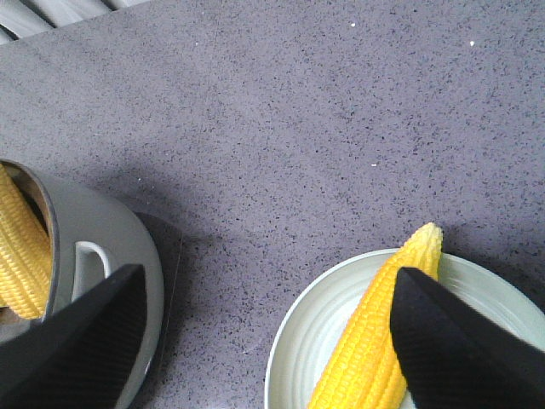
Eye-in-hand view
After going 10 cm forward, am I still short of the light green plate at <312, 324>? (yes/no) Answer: Yes.
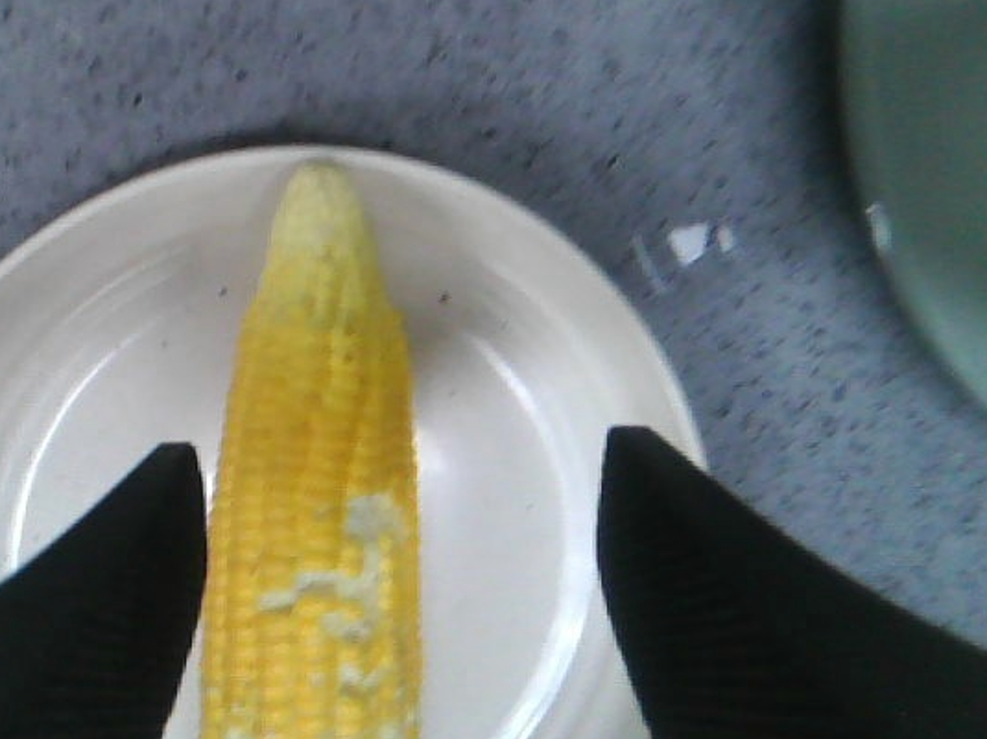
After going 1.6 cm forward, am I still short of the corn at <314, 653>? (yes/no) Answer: Yes.
